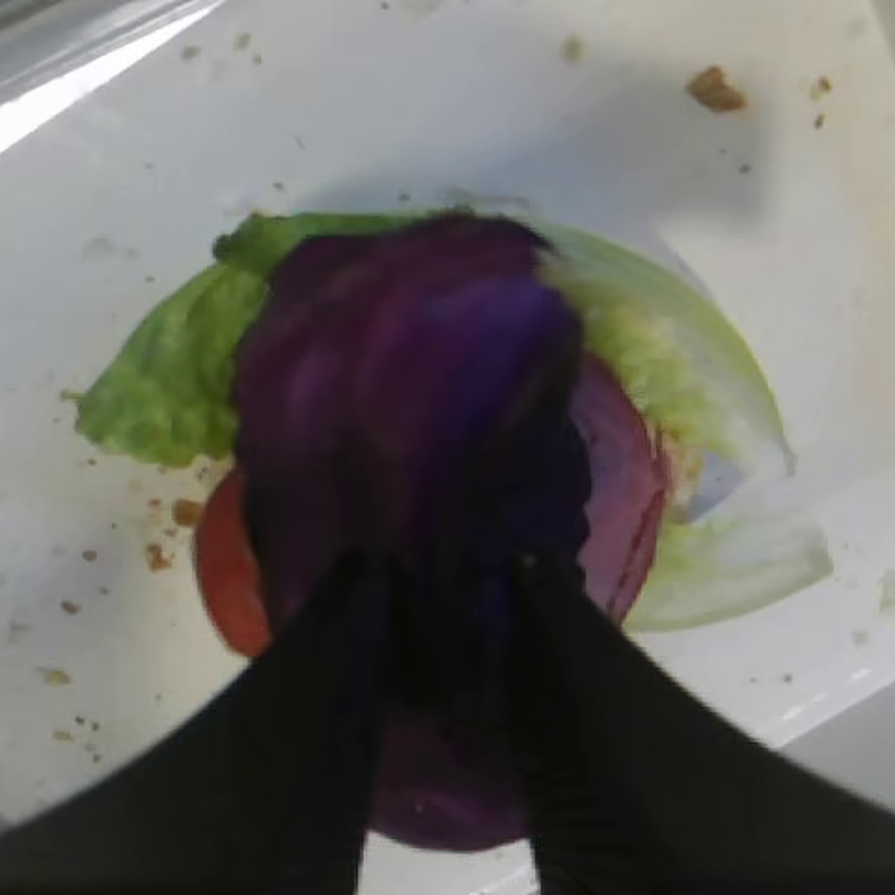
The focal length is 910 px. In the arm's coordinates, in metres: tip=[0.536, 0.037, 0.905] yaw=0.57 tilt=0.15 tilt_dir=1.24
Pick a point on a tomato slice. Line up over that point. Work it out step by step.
Tomato slice: pixel (226, 567)
Going straight down, the gripper lands at: (449, 615)
Gap right in the picture ≈ -0.032 m
Gap up in the picture ≈ -0.008 m, after correcting for the viewing angle (in raw pixels, the point is above the landing spot)
Picture right, in the arm's axes = (cos(yaw), sin(yaw)) = (cos(0.57), sin(0.57)) = (0.842, 0.540)
Picture up, in the arm's axes = (-sin(yaw), cos(yaw)) = (-0.540, 0.842)
Move = gap right · picture right + gap up · picture up = -0.032 · (0.842, 0.540) + (-0.008) · (-0.540, 0.842) = (-0.023, -0.024) m
Target = tip + move = (0.536, 0.037) + (-0.023, -0.024) = (0.513, 0.013) m
Distance to move = √((-0.023)² + (-0.024)²) = 0.033 m
Already lined up (within 0.02 m)? 0.033 ≥ 0.02, so no
